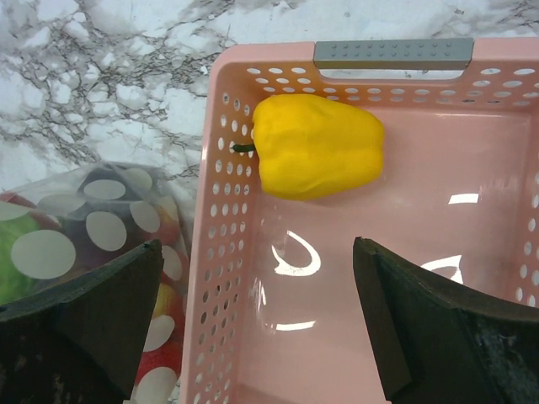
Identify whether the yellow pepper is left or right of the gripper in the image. Right
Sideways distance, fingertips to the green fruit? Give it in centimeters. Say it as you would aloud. Left by twelve centimetres
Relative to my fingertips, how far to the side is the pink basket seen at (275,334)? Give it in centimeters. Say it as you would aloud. Right by one centimetre
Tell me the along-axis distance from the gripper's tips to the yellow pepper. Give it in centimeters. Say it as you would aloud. Eight centimetres
